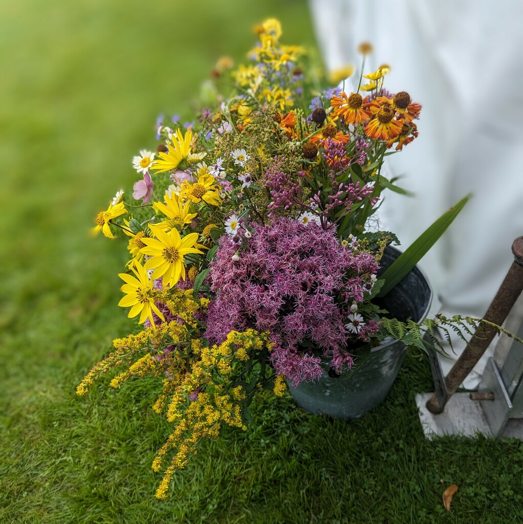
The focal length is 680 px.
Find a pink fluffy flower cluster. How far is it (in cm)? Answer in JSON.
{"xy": [289, 293], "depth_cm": 87.5}
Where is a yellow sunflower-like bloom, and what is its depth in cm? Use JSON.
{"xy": [168, 254], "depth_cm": 89.2}
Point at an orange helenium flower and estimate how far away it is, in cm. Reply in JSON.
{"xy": [350, 108], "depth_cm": 93.7}
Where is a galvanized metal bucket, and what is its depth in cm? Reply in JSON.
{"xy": [374, 363], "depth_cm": 101.6}
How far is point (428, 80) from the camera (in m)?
1.31
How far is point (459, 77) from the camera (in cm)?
116.9
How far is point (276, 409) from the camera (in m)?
1.23
